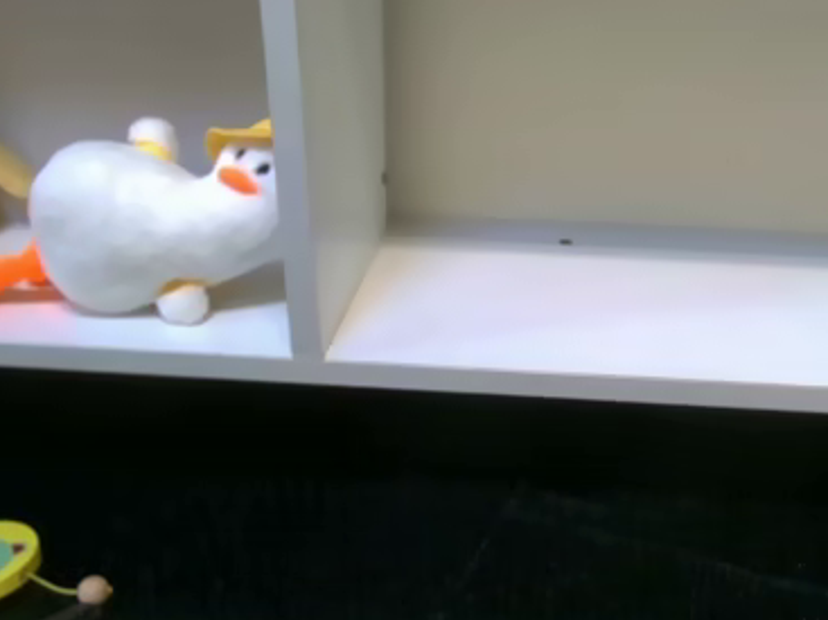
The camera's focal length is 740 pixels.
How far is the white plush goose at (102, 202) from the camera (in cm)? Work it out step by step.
Actual span ~ 7.6 cm
Opposite edges: (97, 311), (105, 139)
Apparent span = sqrt((105 - 97)**2 + (311 - 139)**2) = 172 px
Distance = focal length * actual span / apparent span = 740 * 7.6 / 172 = 32.7 cm
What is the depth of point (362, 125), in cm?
37.0
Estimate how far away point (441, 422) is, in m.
0.438
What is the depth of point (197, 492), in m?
0.377
